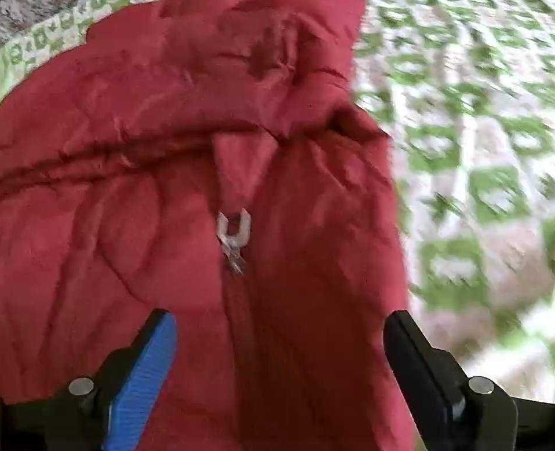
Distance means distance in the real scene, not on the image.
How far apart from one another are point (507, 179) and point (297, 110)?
0.144 m

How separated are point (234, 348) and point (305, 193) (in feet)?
0.291

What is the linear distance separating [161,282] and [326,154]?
0.398 feet

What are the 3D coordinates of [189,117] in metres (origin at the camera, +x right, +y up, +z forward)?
(-0.060, 0.074, 0.231)

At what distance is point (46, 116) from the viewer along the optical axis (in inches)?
10.86

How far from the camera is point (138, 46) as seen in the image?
0.260 meters

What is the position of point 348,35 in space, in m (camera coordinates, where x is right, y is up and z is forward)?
(0.058, 0.155, 0.258)

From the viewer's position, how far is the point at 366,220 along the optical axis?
163 millimetres

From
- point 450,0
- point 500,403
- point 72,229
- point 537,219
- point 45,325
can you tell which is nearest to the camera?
point 500,403

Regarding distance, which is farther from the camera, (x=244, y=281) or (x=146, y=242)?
(x=146, y=242)

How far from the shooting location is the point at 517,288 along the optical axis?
15.3cm

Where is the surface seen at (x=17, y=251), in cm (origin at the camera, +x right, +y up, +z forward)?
(-22.7, -2.4, 25.1)

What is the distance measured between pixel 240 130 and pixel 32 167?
0.679 feet

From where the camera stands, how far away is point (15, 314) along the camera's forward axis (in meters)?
0.222

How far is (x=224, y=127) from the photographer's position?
225mm

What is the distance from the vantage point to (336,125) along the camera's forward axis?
0.219 meters

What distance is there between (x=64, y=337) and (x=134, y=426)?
6.67 inches

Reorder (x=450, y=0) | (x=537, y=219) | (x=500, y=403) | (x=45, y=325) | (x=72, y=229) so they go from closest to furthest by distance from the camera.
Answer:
(x=500, y=403), (x=537, y=219), (x=45, y=325), (x=72, y=229), (x=450, y=0)

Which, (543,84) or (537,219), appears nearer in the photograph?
(537,219)

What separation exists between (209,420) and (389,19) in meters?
0.377

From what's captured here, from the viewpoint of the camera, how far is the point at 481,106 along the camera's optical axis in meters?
0.227

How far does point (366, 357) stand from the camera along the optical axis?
126 mm

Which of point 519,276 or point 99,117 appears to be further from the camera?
point 99,117
